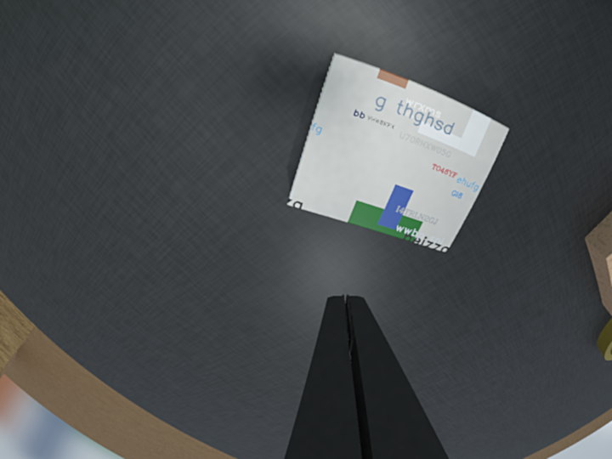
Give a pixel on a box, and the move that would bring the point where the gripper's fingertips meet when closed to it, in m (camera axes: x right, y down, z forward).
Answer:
(393, 155), offset (0.037, -0.067, 0.068)

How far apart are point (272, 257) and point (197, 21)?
0.575ft

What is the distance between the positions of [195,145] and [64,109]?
0.122m

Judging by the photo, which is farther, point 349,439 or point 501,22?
point 501,22

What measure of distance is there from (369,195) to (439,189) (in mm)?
44

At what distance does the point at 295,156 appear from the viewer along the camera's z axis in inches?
7.87

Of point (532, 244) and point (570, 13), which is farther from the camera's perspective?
point (532, 244)

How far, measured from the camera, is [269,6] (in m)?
0.153

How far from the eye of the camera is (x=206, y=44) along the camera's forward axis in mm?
165

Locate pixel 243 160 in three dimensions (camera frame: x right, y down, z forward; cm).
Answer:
(-4.1, -4.6, 20.3)

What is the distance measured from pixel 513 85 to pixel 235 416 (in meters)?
0.476

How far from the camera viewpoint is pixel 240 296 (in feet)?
0.859

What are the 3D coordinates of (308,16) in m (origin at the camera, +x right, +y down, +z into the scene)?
(0.001, -0.124, 0.156)

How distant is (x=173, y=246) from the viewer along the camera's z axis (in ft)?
0.789

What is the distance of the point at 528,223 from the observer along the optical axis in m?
0.212

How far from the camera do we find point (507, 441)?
438mm

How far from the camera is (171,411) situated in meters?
0.397

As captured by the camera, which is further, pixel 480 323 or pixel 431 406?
pixel 431 406
